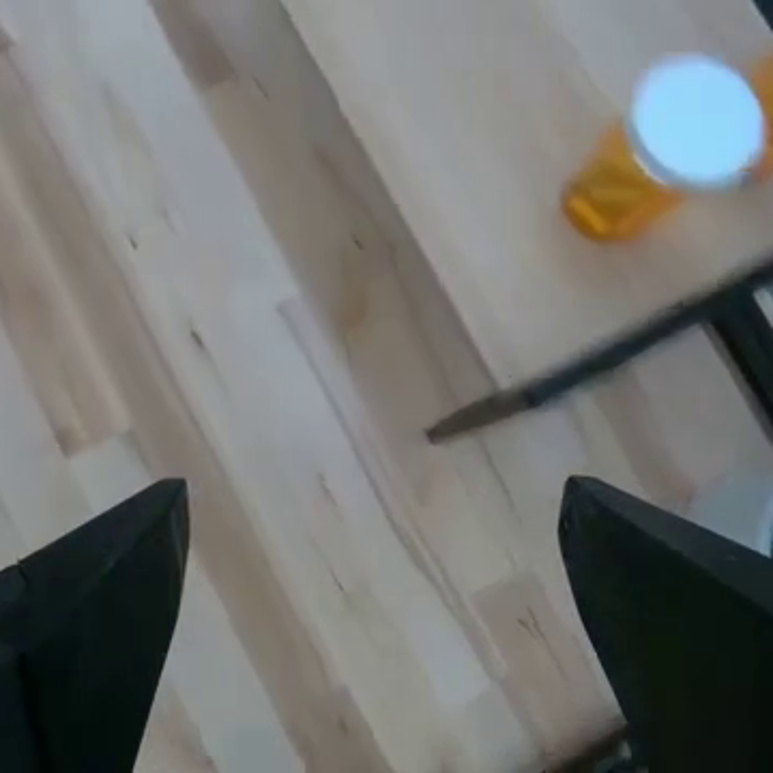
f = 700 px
L/R offset to the small bottle at (683, 147) from the tips in millimetres? right by 113 mm
depth of the small bottle at (683, 147)
I need it in millimetres. ~230 mm
Up or down in the image to point at the small bottle at (683, 147)? up
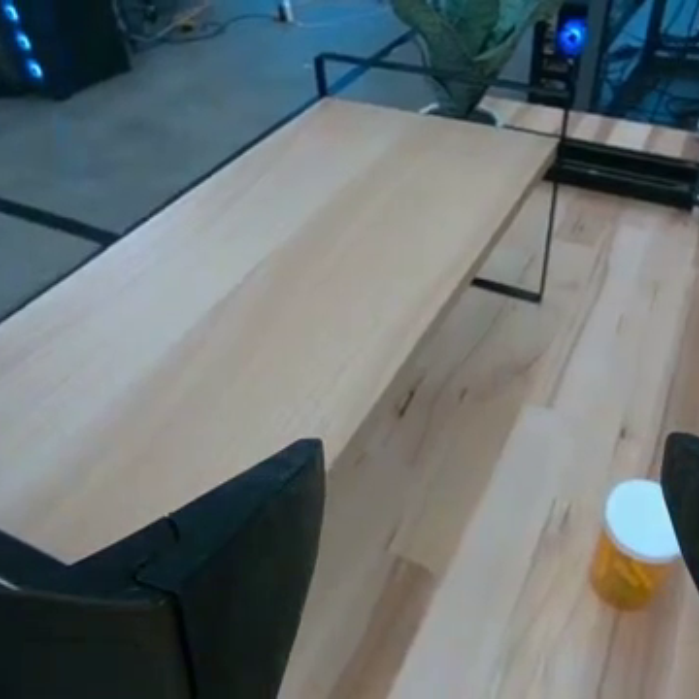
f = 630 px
L/R offset to the white cap at (637, 517) from the tips in millimetres? right by 93 mm
depth of the white cap at (637, 517)
I need it in millimetres. ~321 mm
Up or down in the image to point at the white cap at (637, 517)? down
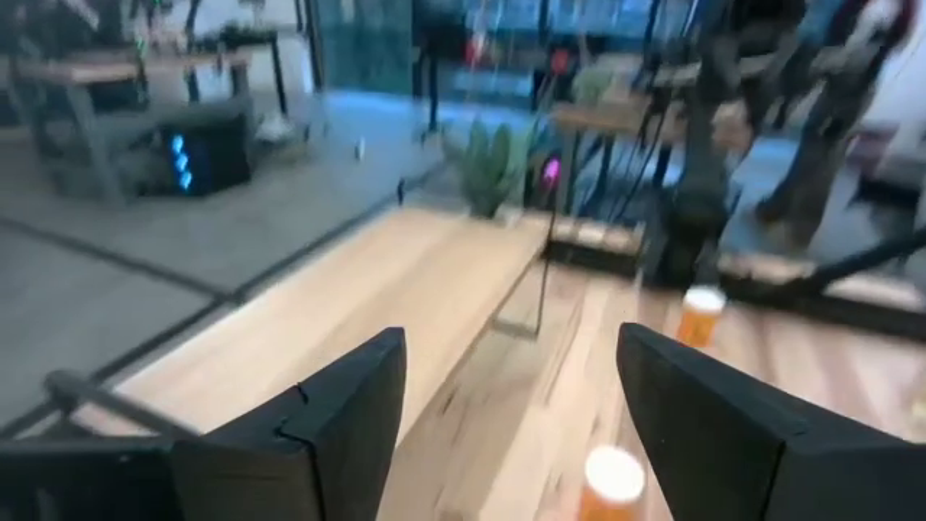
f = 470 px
L/R offset to the white cap at (615, 475) from the tips in millimetres? right by 102 mm
depth of the white cap at (615, 475)
I need it in millimetres. ~357 mm
Up or down in the image to point at the white cap at (615, 475)? down
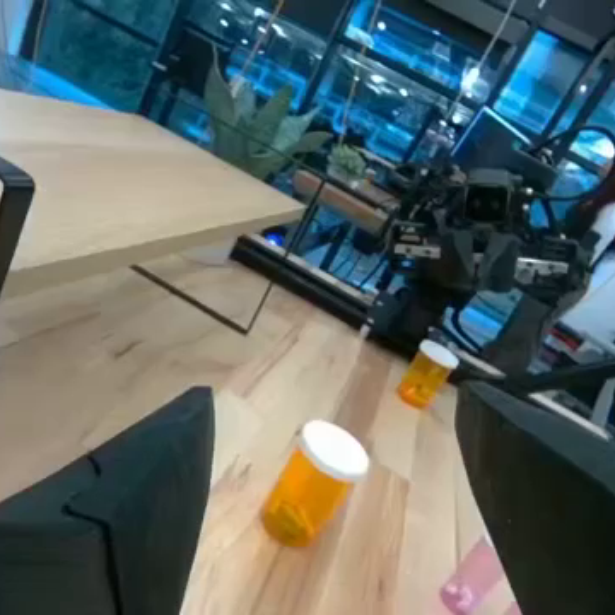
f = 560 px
depth of the white cap at (333, 450)
I need it in millimetres. ~328 mm
Up or down in the image to point at the white cap at (333, 450)? down
